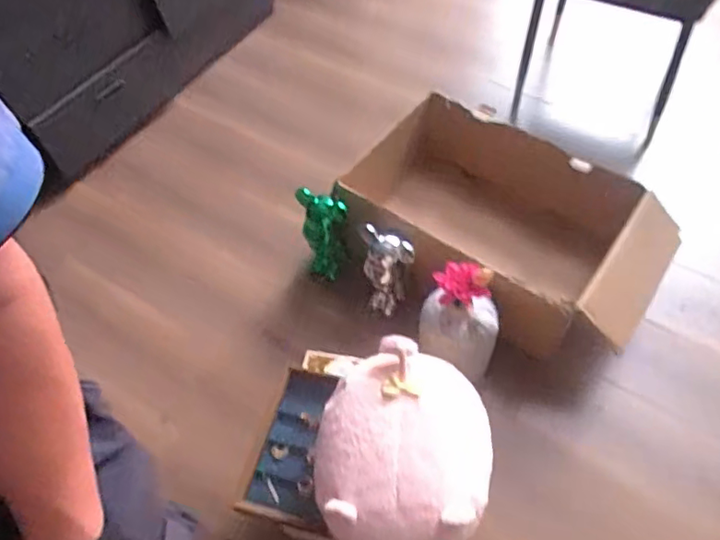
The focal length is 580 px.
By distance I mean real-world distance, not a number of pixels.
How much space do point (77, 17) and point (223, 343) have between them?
0.911 meters

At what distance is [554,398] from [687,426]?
0.309 m

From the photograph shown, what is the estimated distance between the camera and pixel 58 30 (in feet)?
4.937

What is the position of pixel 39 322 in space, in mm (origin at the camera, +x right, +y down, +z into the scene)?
(-180, 29, 333)

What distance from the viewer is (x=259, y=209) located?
1.624m

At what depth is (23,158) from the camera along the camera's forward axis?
1.019 feet

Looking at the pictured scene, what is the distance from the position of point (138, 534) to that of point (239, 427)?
0.818m

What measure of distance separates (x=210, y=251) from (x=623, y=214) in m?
1.060

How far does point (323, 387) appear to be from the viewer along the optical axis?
3.327ft

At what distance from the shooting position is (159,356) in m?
1.460

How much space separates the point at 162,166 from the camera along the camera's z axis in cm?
166.5

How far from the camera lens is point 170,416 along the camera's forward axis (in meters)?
1.385

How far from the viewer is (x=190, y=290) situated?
1544 millimetres

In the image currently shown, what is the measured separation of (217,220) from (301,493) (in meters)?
0.907

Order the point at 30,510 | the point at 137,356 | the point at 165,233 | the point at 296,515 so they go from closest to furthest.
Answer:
the point at 30,510 < the point at 296,515 < the point at 137,356 < the point at 165,233

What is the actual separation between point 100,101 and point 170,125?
0.183 m

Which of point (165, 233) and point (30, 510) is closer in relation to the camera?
point (30, 510)

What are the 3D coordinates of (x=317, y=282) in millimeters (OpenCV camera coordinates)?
(-108, 32, 1493)

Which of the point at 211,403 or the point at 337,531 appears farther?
the point at 211,403

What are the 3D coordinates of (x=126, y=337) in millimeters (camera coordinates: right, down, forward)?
(-583, 170, 1472)

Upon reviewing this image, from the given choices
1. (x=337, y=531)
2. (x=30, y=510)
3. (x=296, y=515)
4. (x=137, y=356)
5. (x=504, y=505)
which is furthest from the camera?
(x=137, y=356)

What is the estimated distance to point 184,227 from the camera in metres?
1.614

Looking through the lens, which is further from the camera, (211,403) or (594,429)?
(211,403)
